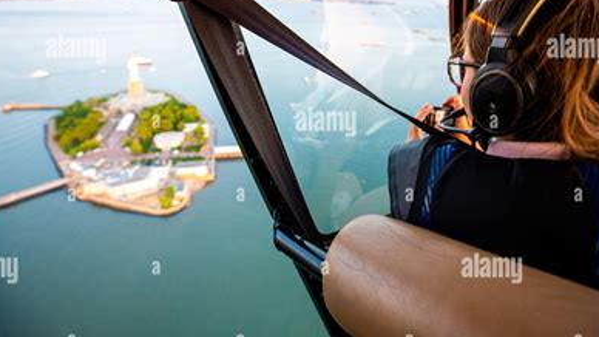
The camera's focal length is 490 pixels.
Less than 96 cm between the lens and the aviation headset at pixel (507, 45)? Answer: Yes
The black shoulder strap at pixel (250, 16) is how far from the camera? Answer: 67.9 cm
How far away does the black ear cup at pixel (496, 99) sit from the point where this was shot? Answer: 56.1 cm
What's the camera depth reading for the spot at pixel (116, 17)? Answer: 92.8 cm
whether the spot at pixel (261, 124) is farther from the viewer than the spot at pixel (84, 325) Answer: No
So how far is the black ear cup at pixel (496, 99) from the aviation headset at pixel (507, 45)? Answer: 6.3 cm
